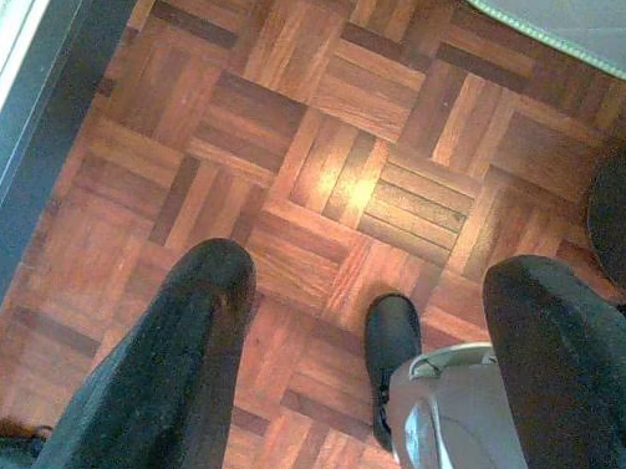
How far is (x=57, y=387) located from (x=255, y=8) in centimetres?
57.4

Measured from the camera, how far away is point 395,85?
2.178 feet

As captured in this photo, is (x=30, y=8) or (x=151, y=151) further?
(x=151, y=151)

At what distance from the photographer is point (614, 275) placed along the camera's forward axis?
24.49 inches

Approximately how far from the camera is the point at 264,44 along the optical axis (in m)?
0.68

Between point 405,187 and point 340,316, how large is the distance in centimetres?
19.2

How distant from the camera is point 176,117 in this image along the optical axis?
68.1 cm

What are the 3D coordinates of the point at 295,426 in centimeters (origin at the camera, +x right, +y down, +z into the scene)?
(-2.3, 25.5, 66.0)

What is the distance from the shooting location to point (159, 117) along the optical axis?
0.68 m

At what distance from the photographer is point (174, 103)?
0.68 meters

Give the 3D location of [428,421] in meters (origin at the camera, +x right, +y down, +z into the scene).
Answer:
(0.068, 0.109, 0.287)

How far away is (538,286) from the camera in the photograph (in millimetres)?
82

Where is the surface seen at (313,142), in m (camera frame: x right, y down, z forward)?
(0.000, -0.121, 0.670)

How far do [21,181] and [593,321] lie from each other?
27.35 inches

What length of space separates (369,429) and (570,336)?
2.080 ft

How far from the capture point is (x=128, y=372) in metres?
0.06

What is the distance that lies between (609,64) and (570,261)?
0.854 ft

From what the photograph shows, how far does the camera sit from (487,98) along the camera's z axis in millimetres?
656

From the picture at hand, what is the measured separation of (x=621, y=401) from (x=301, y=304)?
61.3cm
